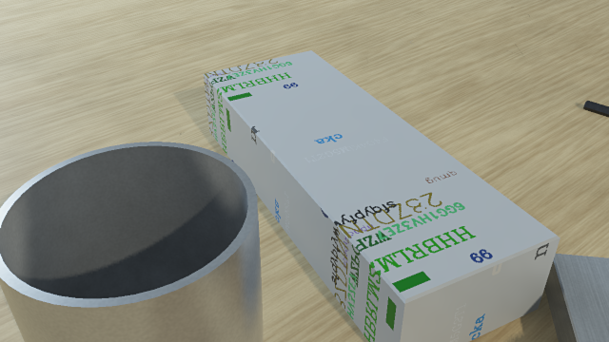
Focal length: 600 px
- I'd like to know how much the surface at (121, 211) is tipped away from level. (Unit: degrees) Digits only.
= 89
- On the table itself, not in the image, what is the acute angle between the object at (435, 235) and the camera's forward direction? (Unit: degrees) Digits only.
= 27
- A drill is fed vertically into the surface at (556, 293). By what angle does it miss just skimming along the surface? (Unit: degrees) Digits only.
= 0
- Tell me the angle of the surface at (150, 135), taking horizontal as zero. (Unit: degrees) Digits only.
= 0
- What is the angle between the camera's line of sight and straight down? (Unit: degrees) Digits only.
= 55
